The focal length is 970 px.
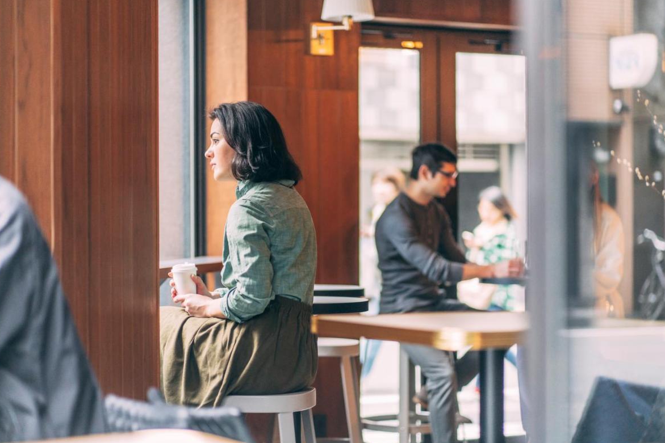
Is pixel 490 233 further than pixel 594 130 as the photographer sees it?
Yes

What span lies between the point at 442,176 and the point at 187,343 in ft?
6.45

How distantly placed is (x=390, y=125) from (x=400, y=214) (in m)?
1.41

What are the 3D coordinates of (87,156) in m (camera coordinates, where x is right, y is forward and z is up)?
(-0.64, 2.55, 0.17)

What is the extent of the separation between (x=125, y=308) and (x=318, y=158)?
2.37 m

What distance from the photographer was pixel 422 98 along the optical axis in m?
5.47

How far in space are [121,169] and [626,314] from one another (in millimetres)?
1506

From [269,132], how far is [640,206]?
4.55 ft

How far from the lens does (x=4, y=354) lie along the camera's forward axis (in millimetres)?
1624

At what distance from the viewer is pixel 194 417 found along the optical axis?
1.32m

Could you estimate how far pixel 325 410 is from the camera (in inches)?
198

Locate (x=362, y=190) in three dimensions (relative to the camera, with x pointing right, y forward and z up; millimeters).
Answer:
(175, 5612, 178)

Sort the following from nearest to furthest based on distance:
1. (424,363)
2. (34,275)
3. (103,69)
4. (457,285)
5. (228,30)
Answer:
(34,275)
(103,69)
(424,363)
(228,30)
(457,285)

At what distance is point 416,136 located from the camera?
18.3ft

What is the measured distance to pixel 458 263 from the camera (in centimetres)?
451

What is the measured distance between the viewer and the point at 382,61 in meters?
5.37

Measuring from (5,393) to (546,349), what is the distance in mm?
966

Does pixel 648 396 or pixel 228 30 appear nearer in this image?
pixel 648 396

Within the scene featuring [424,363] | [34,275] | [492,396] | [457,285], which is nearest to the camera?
[34,275]

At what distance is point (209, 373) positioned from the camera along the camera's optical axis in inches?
110

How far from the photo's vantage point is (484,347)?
9.36ft

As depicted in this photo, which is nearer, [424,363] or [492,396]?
[492,396]

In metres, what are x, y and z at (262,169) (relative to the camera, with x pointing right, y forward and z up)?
(-0.21, 2.88, 0.15)
